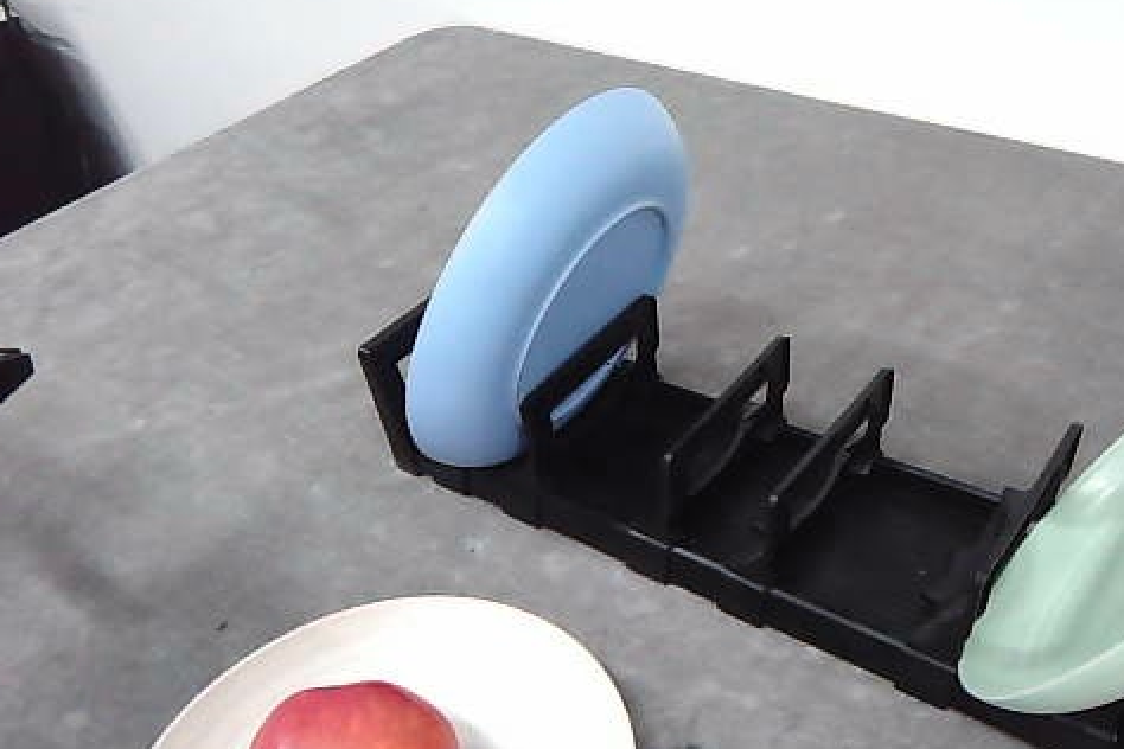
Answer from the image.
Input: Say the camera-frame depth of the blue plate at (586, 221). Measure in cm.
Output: 44.8 centimetres.
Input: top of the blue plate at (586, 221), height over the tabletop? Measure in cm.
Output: 18.5 centimetres.
